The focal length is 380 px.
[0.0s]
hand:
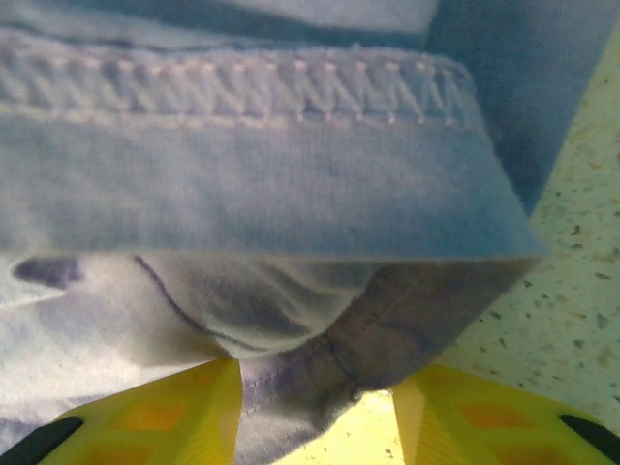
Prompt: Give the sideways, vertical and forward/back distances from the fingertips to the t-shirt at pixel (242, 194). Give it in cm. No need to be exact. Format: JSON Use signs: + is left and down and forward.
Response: {"left_cm": 1, "down_cm": -5, "forward_cm": 0}

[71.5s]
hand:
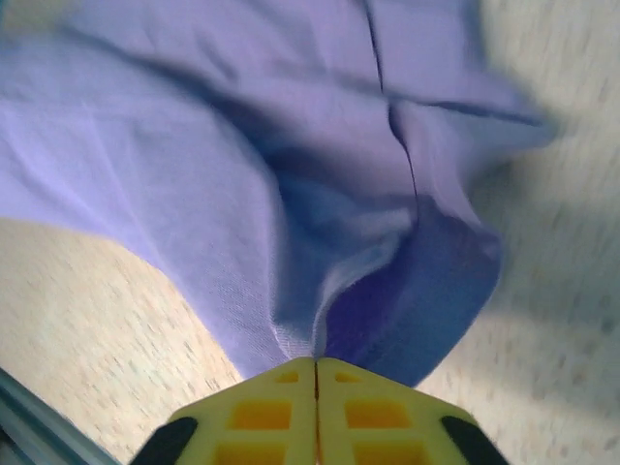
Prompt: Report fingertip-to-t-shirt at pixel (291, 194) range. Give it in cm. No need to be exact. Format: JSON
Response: {"value_cm": 13}

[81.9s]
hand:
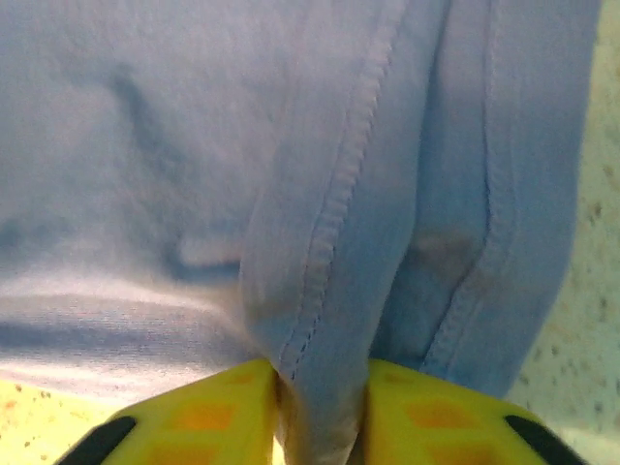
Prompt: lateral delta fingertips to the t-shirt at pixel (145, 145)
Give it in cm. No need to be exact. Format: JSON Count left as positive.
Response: {"left_cm": 5}

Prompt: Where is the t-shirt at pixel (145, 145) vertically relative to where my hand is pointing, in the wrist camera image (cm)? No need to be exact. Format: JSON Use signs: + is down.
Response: {"down_cm": -5}

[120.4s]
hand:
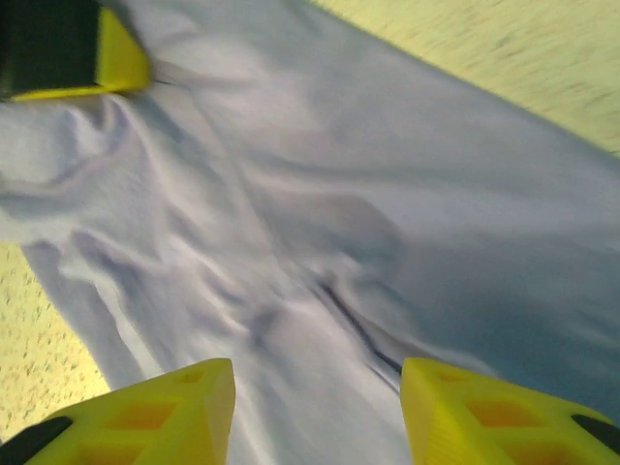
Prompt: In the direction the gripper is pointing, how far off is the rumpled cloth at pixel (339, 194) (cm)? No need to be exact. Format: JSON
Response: {"value_cm": 12}

